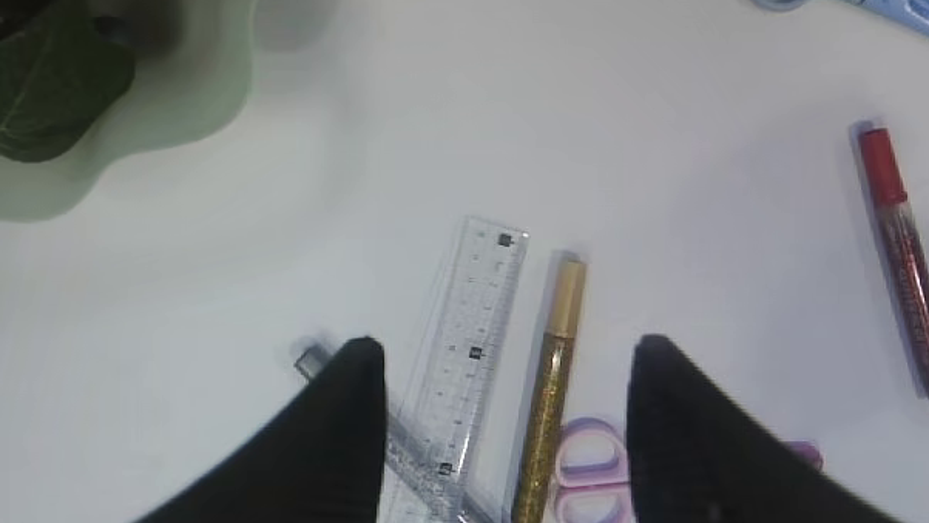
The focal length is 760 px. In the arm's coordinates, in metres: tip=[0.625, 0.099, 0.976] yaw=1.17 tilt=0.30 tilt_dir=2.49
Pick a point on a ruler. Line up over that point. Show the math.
Ruler: pixel (443, 408)
Spot straight below the gripper: (466, 224)
Gap right in the picture ≈ -0.009 m
Gap up in the picture ≈ -0.081 m
Picture right, in the arm's axes = (cos(yaw), sin(yaw)) = (cos(1.17), sin(1.17)) = (0.390, 0.921)
Picture up, in the arm's axes = (-sin(yaw), cos(yaw)) = (-0.921, 0.390)
Move = gap right × picture right + gap up × picture up = -0.009 × (0.390, 0.921) + (-0.081) × (-0.921, 0.390) = (0.071, -0.040) m
Target = tip + move = (0.625, 0.099) + (0.071, -0.040) = (0.696, 0.059) m
Length of the move = √(0.071² + (-0.040)²) = 0.081 m
Lined up before moving (within 0.02 m)? 0.081 ≥ 0.02, so no
